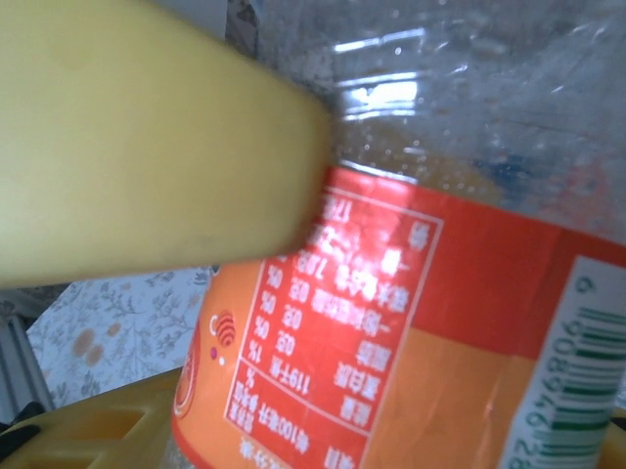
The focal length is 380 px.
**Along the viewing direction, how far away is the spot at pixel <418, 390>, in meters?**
0.050 meters

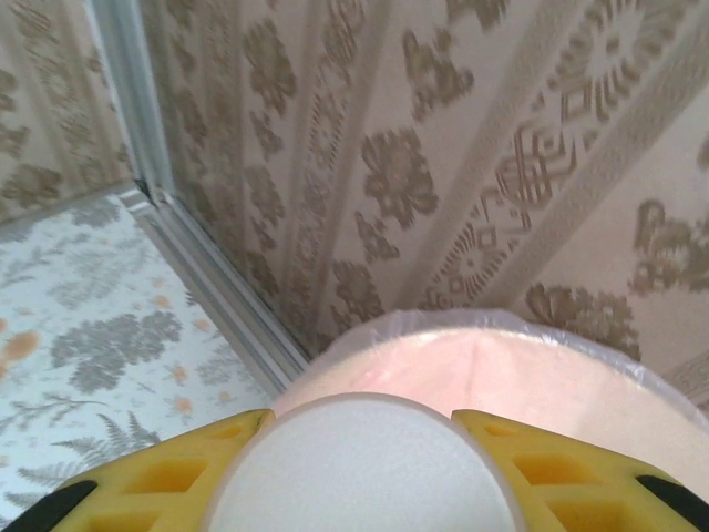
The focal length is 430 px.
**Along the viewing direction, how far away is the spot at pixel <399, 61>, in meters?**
0.233 meters

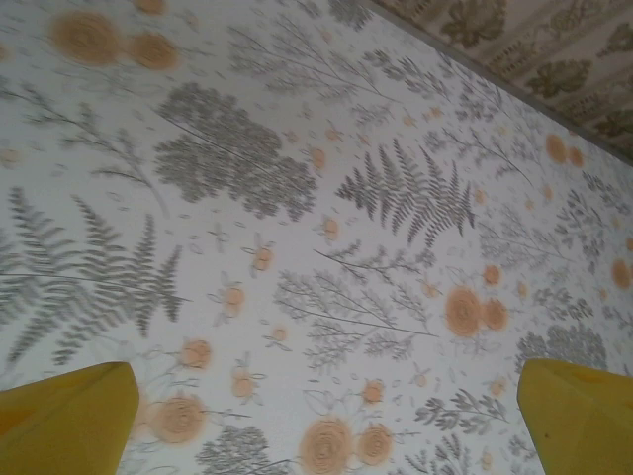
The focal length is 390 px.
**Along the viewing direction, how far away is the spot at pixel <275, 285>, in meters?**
0.281 meters

